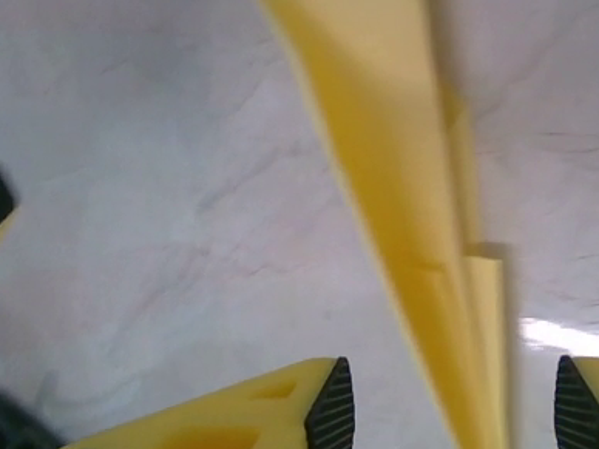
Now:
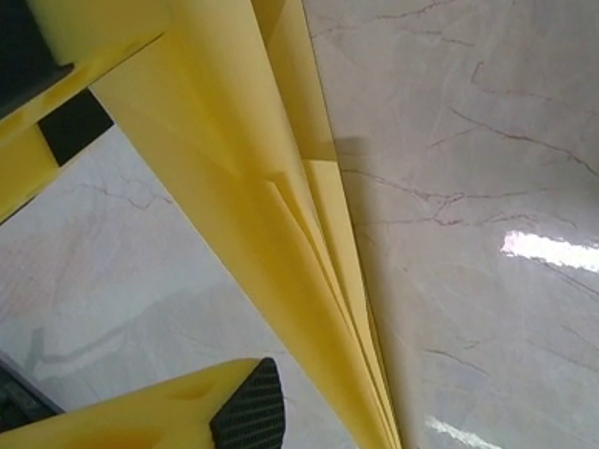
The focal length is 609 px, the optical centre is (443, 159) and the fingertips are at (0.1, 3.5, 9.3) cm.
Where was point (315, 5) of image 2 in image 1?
[483, 129]
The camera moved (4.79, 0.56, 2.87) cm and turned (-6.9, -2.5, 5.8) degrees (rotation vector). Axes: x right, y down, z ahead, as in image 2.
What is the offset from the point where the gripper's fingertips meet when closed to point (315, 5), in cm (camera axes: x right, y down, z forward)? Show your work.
Match in image 1: (483, 129)
Lens distortion: small
With the camera's turn undone = (483, 129) rotated by (6.9, 2.5, -5.8) degrees = (503, 49)
Shift in x = 503 - 315 = 188 px
Pixels from centre = 503 - 443 = 60 px
Depth = (focal length · move right - pixels from centre · move ahead) / shift = (609 · 4.79 - 60 · 2.87) / 188 = (2917.11 - 172.2) / 188 = 2744.91 / 188 = 14.6 cm
Right of the camera = (x - centre x) · depth / focal length = (315 - 443) · 14.6 / 609 = -3.1 cm
Down from the camera = (y - centre y) · depth / focal length = (5 - 159) · 14.6 / 609 = -3.7 cm
Offset = (right, down, depth) - fingertips = (-3.1, -3.7, 14.6) - (0.1, 3.5, 9.3) = (-3.2, -7.2, 5.3) cm
If I closed now, would that point be between the fingertips? no
